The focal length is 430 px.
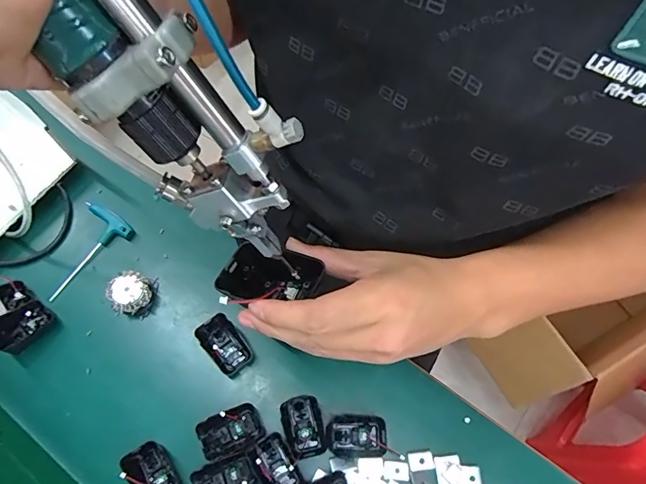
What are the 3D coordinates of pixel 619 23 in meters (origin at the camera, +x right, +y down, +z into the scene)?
(0.112, -0.082, 0.175)

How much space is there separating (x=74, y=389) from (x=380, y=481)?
0.380m

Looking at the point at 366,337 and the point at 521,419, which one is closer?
the point at 366,337

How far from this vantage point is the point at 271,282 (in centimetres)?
29.4

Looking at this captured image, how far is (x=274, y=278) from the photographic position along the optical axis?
299 mm

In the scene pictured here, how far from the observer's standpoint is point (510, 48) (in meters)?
0.205

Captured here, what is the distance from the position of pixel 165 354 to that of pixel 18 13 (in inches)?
18.32

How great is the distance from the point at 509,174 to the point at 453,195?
0.118 feet

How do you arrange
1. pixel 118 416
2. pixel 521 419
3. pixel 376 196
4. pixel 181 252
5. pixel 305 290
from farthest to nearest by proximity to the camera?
pixel 521 419
pixel 181 252
pixel 118 416
pixel 376 196
pixel 305 290

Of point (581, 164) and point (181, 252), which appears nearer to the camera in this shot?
point (581, 164)

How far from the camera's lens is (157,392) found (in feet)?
1.677

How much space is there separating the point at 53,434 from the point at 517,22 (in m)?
0.585

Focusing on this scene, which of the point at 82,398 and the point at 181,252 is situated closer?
the point at 82,398

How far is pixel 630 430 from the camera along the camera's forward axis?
1270 millimetres

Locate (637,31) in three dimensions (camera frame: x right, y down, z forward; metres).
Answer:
(0.118, -0.079, 0.173)

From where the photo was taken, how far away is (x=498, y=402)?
1.235 meters

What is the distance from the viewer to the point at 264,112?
0.559ft

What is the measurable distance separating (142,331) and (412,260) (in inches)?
16.30

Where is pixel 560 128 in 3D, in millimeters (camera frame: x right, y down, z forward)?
(114, -54, 217)

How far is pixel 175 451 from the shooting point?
1.574 feet

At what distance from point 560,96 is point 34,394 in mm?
597

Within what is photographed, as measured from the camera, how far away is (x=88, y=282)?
22.39 inches

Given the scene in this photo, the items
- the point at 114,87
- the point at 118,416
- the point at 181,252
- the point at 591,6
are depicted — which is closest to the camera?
the point at 114,87
